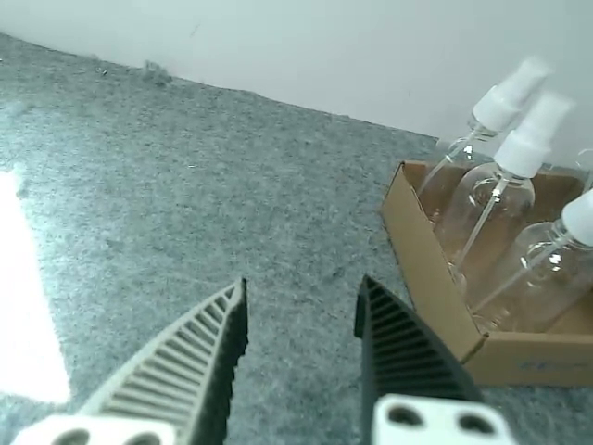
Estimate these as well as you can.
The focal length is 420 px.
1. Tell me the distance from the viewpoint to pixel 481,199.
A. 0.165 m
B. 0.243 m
B
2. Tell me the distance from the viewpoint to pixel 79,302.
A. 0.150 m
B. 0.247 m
B
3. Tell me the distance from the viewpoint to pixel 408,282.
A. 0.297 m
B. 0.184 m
A
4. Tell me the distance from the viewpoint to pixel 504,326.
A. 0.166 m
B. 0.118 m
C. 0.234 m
C
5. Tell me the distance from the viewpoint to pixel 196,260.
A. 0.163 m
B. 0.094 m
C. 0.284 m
C
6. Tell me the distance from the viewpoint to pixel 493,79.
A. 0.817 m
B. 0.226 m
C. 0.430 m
C
